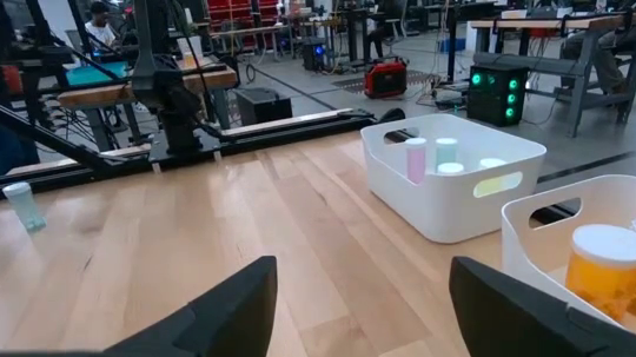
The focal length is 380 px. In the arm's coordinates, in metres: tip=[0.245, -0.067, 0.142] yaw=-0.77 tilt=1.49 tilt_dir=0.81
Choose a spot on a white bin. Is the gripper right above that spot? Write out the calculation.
White bin: pixel (451, 216)
Spot straight below the gripper: below the picture
Gap right in the picture ≈ 0.101 m
Gap up in the picture ≈ 0.250 m
Picture right, in the arm's axes = (cos(yaw), sin(yaw)) = (cos(-0.77), sin(-0.77)) = (0.718, -0.696)
Picture up, in the arm's axes = (-sin(yaw), cos(yaw)) = (0.696, 0.718)
Move = gap right × picture right + gap up × picture up = 0.101 × (0.718, -0.696) + 0.250 × (0.696, 0.718) = (0.247, 0.109) m
Goal = tip + move = (0.245, -0.067) + (0.247, 0.109) = (0.492, 0.042) m
Distance to move = √(0.247² + 0.109²) = 0.270 m
Lined up (within 0.02 m)? 0.270 ≥ 0.02, so no
